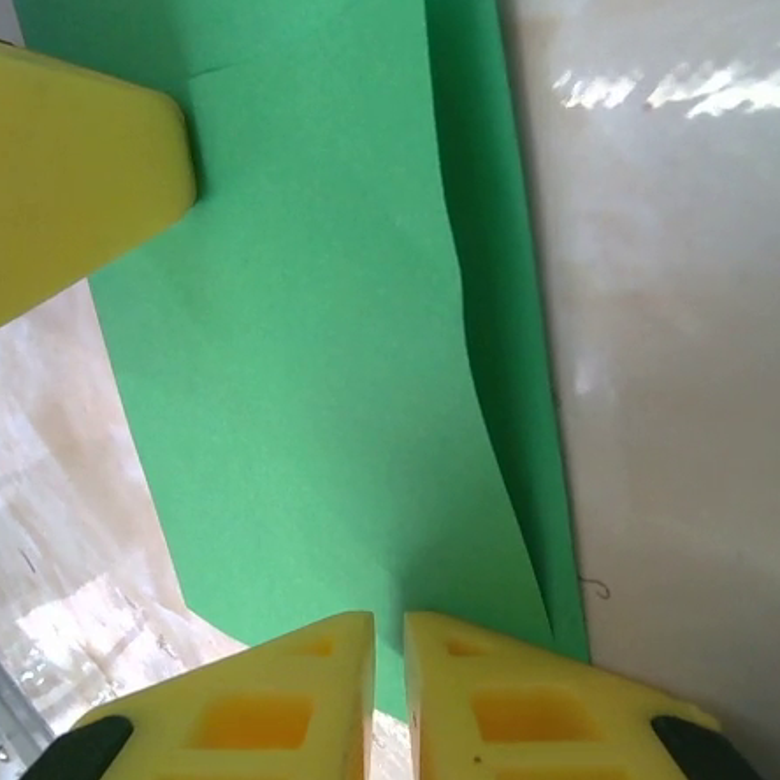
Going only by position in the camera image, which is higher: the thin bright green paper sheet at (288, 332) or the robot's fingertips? In the camera image, the thin bright green paper sheet at (288, 332) appears higher than the robot's fingertips.
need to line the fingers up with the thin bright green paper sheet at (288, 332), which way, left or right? I'm going with left.
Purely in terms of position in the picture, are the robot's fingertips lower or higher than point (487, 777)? The robot's fingertips are higher in the picture.
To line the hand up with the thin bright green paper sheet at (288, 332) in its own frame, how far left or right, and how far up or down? The gripper should go 1.4 cm left and 4.0 cm up.
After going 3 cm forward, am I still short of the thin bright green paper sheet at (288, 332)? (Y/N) N.
